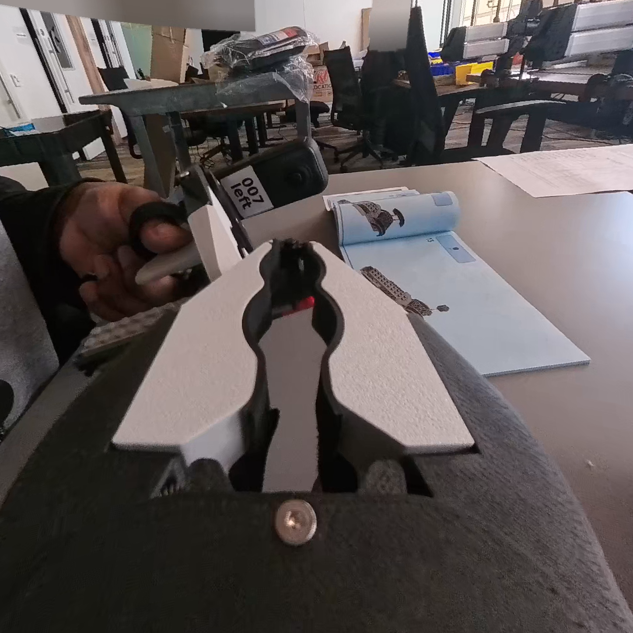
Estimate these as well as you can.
Assess if the point at column 488, row 126 is at a larger distance from the camera than the point at column 130, row 179. (yes/no) Yes.
nearer the camera? the point at column 108, row 280 or the point at column 395, row 203 The point at column 108, row 280.
If I drew a straight line from the point at column 108, row 280 to the point at column 130, row 179, how long would it be, in inches? 140.5 inches.
Depth estimate for the point at column 630, row 185, please. Answer in inches. 17.8 inches.
In this picture, how far from the camera is the point at column 461, row 195, in inches? 18.7 inches.
What's the as-the-crow-flies distance from the point at column 630, row 185 to the point at column 488, row 126, in inches? 157.7 inches.
From the camera, how far is the point at column 283, row 424, in inches? 8.6 inches.
